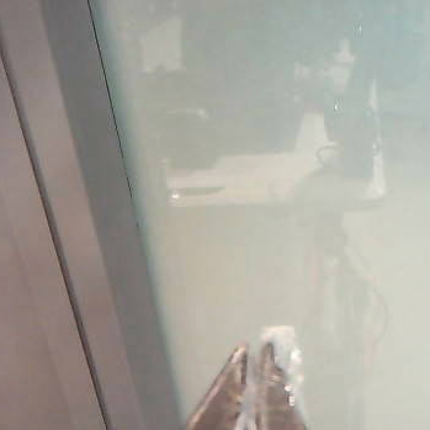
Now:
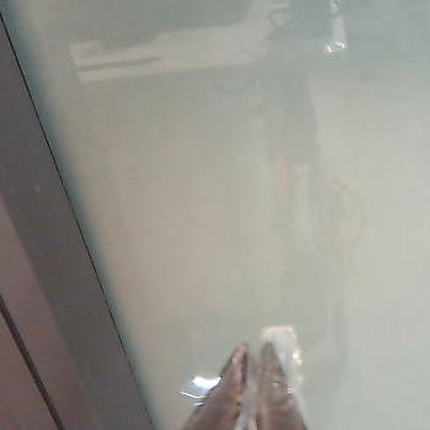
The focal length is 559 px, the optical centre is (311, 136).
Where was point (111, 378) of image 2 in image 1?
out of view
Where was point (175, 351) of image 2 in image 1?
out of view
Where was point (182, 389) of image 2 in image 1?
out of view
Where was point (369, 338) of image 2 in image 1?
out of view
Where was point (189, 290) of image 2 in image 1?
out of view
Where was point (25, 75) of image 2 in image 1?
[158, 304]
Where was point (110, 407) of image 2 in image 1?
out of view
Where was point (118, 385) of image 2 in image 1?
out of view
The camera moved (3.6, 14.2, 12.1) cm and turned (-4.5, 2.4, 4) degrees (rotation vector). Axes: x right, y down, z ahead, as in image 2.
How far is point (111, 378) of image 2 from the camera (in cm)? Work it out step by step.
In image 1: out of view, so can't triangulate
Depth ≈ 39.0 cm
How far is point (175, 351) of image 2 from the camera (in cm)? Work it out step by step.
In image 1: out of view, so can't triangulate
Depth ≈ 40.5 cm
